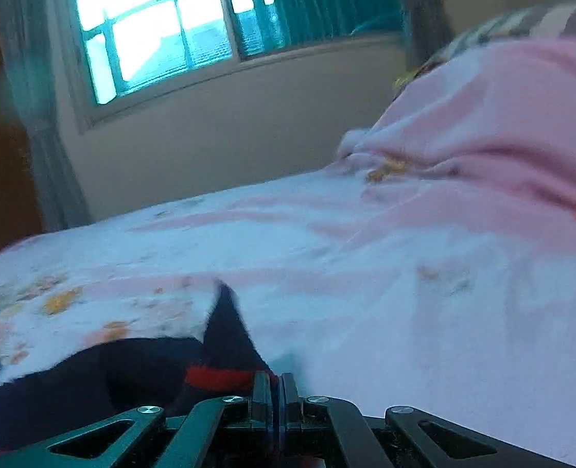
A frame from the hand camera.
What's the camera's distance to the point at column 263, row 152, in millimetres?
1642 mm
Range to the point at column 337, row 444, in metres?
0.071 m
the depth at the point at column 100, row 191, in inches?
71.1 in
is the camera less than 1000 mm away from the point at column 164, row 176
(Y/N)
N
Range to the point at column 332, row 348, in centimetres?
21.7 cm
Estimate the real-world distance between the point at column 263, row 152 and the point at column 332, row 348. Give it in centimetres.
149.2 cm
